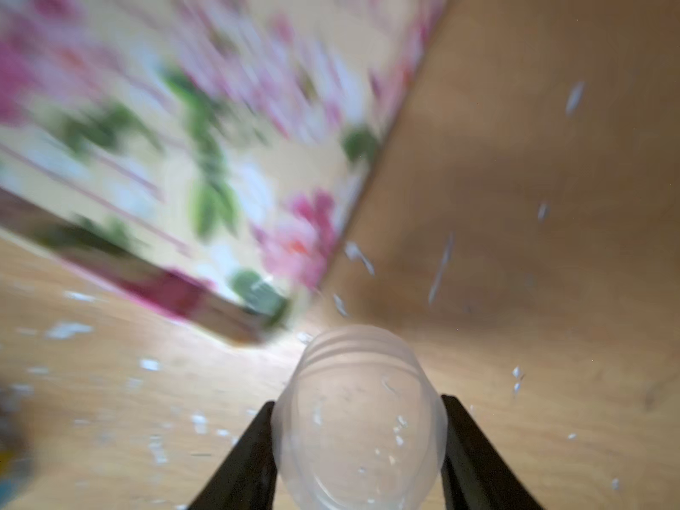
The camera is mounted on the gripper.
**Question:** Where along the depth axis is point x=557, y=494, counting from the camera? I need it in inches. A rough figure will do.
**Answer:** Roughly 6 inches

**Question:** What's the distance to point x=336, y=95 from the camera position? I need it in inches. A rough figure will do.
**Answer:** Roughly 5 inches

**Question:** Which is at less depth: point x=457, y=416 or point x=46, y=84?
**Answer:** Point x=457, y=416

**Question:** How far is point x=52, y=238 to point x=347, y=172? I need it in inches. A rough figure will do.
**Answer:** Roughly 5 inches

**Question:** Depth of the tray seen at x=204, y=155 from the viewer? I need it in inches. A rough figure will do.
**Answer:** Roughly 5 inches

